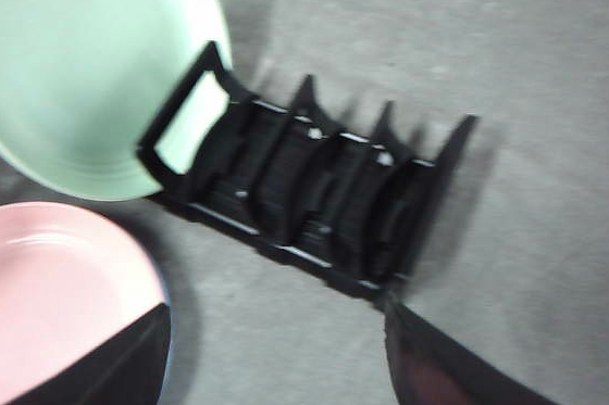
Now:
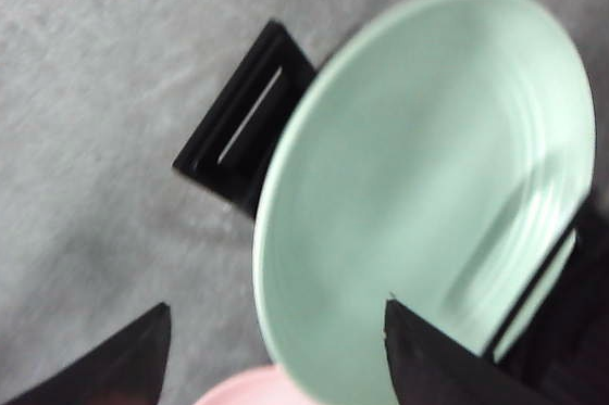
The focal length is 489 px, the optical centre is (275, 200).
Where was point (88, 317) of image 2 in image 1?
out of view
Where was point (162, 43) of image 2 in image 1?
out of view
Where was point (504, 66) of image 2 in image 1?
out of view
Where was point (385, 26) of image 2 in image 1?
out of view
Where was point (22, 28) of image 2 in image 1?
out of view
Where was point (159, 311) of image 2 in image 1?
on the gripper
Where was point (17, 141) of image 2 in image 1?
out of view
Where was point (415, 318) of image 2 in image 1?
on the gripper
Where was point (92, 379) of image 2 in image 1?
on the gripper
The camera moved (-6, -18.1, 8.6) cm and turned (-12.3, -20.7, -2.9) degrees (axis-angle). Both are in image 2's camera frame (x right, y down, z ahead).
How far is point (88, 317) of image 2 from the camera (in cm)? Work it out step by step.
Same point in image 1: out of view, so can't triangulate
Depth by eye ≈ 41.3 cm
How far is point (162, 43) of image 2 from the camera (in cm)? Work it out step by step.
Same point in image 1: out of view, so can't triangulate
Depth by eye ≈ 46.3 cm
